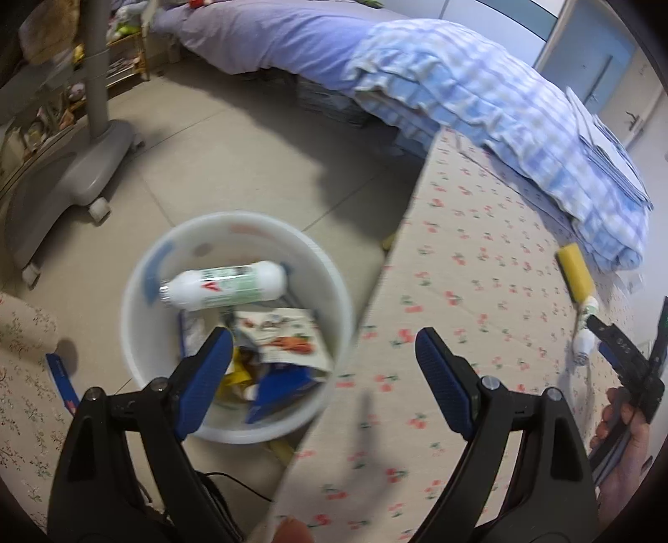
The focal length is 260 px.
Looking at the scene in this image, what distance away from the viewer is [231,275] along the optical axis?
217mm

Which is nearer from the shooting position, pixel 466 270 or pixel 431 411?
pixel 431 411

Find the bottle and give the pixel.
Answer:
[583,345]

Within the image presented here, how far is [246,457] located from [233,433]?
1.077ft

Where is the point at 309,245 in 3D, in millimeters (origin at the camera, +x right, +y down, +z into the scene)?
(-12, -14, 214)

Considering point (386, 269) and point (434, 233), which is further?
point (434, 233)

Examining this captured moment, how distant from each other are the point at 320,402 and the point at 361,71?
0.52 m

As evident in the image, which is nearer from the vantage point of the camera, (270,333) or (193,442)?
(270,333)

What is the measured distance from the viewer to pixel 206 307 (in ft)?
0.70

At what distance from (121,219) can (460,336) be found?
74.3 centimetres

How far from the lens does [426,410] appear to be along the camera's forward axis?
160 mm

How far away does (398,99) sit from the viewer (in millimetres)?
374

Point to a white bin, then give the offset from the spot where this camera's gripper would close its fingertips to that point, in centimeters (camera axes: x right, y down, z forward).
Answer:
(137, 292), offset (-15.1, -1.1, 3.8)

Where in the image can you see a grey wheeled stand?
(79, 167)

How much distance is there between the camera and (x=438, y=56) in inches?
11.37

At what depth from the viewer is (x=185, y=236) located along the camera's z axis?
19.9 centimetres

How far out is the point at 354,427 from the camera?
149mm

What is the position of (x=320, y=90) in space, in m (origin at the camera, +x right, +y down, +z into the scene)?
(-0.010, -0.585, 0.728)

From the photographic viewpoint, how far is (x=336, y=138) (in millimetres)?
771

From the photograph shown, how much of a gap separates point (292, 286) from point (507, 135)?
15.10 inches
